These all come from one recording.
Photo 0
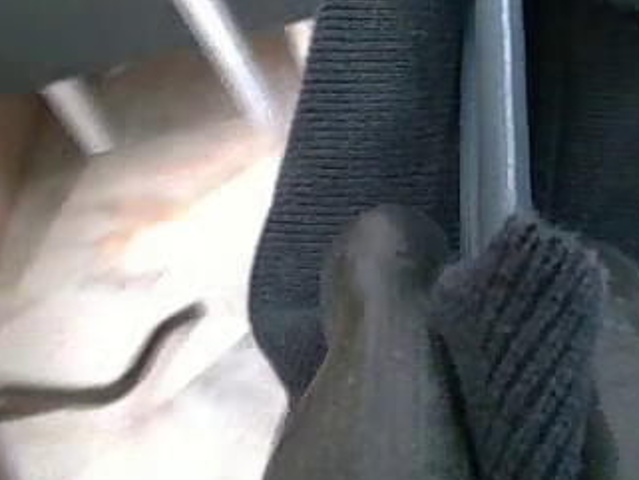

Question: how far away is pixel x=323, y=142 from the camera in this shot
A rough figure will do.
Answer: 5 in

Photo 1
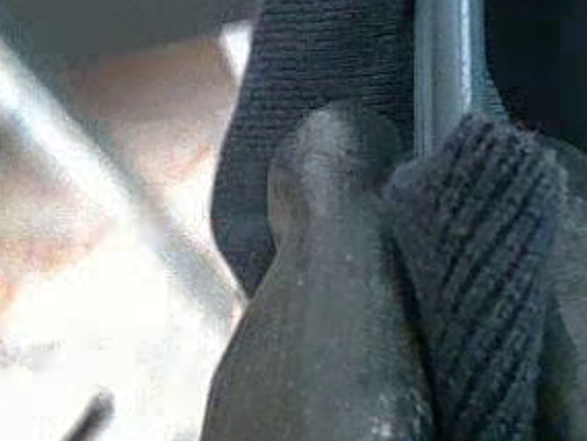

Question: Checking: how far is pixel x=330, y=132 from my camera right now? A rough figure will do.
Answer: 4 in

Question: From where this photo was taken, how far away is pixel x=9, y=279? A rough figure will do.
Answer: 41 in

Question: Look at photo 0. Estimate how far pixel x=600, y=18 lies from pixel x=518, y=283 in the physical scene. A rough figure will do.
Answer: 3 in

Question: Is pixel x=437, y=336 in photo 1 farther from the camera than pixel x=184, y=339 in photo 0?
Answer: no

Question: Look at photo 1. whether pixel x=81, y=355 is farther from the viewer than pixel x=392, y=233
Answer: yes

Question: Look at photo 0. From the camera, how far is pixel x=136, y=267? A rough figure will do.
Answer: 47 in

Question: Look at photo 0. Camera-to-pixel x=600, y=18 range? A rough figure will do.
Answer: 5 in

